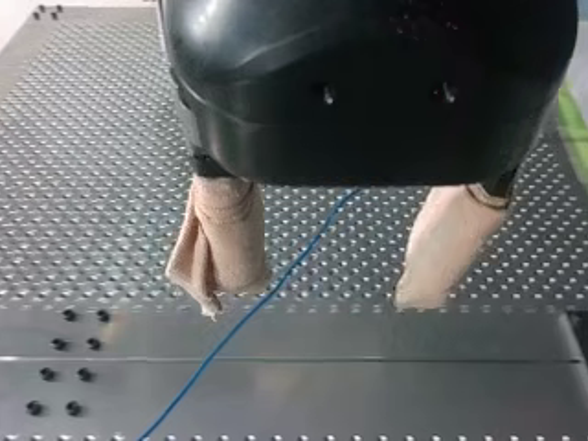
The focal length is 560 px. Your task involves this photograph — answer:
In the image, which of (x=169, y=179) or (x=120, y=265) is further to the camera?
(x=169, y=179)

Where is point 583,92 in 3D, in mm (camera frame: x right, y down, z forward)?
(410, -181, 790)

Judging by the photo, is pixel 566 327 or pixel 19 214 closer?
pixel 566 327

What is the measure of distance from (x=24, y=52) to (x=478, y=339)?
780 mm

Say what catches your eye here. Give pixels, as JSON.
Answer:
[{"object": "cable", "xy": [293, 263]}]

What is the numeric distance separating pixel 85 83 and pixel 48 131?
0.121m

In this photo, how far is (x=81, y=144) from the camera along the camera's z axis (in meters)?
0.696

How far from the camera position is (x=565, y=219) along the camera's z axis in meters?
0.593

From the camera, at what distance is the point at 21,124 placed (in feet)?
2.390

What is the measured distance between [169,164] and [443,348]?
0.379m

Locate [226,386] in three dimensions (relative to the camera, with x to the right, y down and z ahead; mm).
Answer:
(-54, 135, 449)

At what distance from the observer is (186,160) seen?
26.44 inches

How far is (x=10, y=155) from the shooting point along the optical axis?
68.0 centimetres

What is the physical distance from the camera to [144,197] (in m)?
0.622

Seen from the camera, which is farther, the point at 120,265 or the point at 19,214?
the point at 19,214

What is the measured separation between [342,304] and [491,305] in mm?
137

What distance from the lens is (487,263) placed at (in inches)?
21.56

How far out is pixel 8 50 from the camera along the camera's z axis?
0.876 metres
